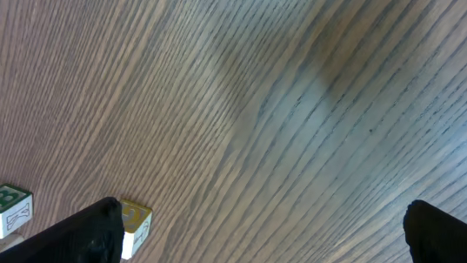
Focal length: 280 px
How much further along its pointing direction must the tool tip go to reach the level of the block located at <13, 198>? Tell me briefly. Something like 12.7 cm.
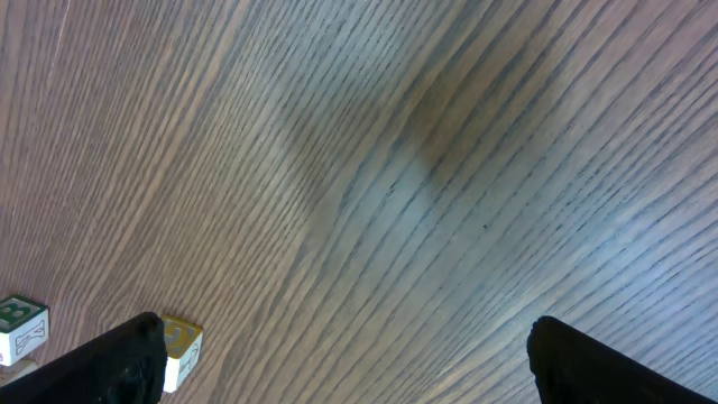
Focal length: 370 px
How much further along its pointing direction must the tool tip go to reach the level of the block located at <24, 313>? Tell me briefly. Something like 12.7 cm.
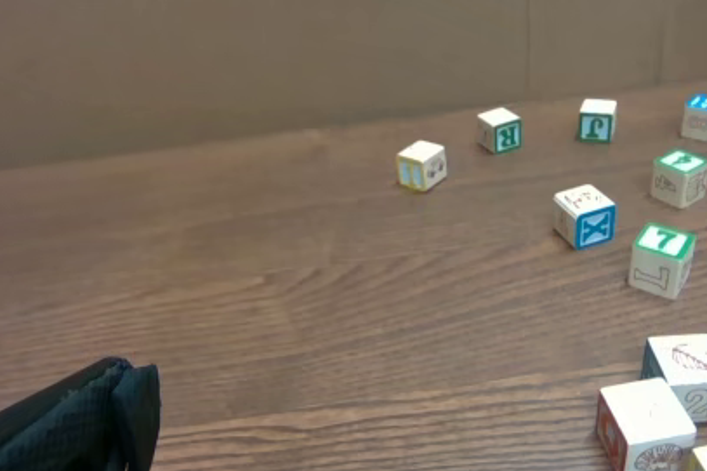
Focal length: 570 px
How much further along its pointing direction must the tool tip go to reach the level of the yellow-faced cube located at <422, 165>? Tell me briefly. Something like 35.5 cm.
